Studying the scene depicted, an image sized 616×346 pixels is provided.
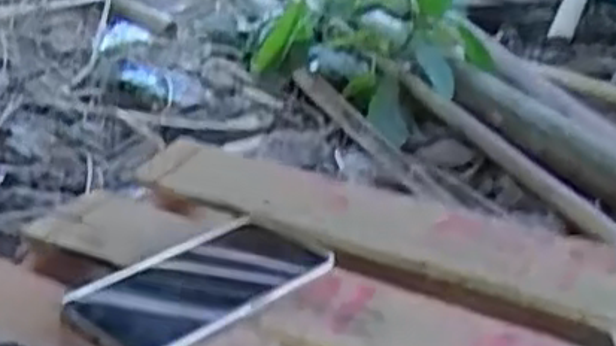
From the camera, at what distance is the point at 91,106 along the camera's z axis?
4.743 feet

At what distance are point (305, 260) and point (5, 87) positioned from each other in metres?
0.961

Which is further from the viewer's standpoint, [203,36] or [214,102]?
[203,36]

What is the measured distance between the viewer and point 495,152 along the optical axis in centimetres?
141.3

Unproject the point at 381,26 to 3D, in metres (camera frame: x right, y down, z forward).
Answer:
(0.118, -0.242, 1.605)

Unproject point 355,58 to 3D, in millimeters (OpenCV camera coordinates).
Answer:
(75, -184, 1573)

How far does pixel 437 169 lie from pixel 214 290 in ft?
2.610

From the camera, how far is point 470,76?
5.109 ft

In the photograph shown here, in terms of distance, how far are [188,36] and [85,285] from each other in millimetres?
1244

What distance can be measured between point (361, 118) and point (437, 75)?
20.5 centimetres

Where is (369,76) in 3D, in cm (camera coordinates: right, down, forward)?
(9.4, -15.1, 153.6)

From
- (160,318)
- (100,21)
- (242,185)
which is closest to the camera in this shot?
(160,318)

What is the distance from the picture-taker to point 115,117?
1.417 meters

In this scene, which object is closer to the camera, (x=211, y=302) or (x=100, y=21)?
(x=211, y=302)

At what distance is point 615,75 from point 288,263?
1342 mm

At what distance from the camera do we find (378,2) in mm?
1608

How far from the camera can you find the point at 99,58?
1608 millimetres

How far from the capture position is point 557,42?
1.802m

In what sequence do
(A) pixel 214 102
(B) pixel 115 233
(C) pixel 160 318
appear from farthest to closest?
(A) pixel 214 102 > (B) pixel 115 233 > (C) pixel 160 318

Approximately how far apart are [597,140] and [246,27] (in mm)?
684

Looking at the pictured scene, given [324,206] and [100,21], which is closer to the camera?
[324,206]

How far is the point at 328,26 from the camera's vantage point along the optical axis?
1.613 metres

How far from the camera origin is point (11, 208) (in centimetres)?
115.3
